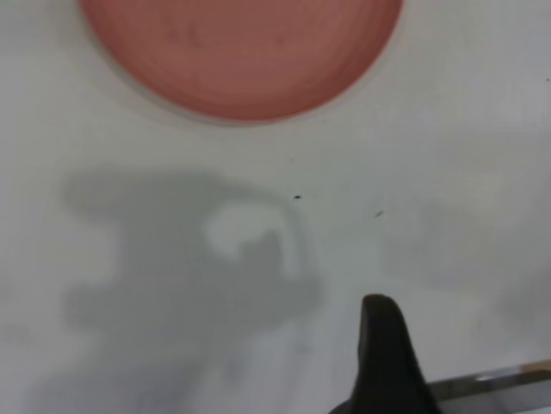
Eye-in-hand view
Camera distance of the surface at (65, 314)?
The surface at (65, 314) sits about 31.5 cm away.
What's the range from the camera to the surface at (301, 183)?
The depth is 34.1 cm.
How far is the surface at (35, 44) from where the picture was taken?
About 31.1 cm.
